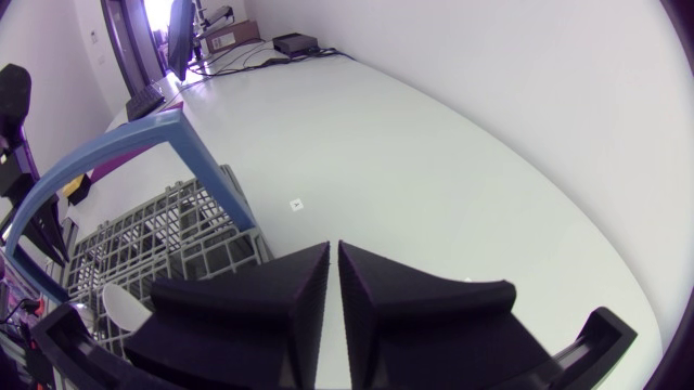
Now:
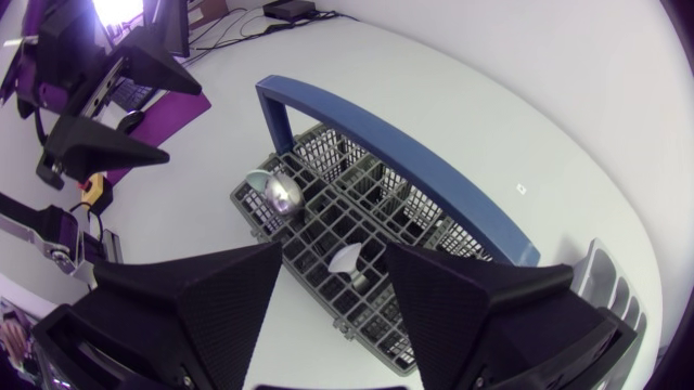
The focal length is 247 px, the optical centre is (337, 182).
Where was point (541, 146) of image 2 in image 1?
[529, 222]
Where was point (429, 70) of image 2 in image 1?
[401, 115]
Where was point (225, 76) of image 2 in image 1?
[205, 105]
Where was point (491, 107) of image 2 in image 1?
[467, 164]
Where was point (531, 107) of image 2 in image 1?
[530, 166]
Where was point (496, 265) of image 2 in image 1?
on the gripper
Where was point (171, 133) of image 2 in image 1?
[143, 151]
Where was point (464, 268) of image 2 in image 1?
on the gripper
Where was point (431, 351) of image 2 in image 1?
on the gripper
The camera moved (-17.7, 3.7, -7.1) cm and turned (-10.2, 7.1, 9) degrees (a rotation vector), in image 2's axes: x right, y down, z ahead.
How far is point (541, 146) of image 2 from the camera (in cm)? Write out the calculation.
Same point in image 1: (529, 222)
Lens distortion: too large to triangulate
Estimated depth ≈ 36.3 cm
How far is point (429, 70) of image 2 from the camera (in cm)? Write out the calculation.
Same point in image 1: (401, 115)
Lens distortion: too large to triangulate
Estimated depth ≈ 50.8 cm
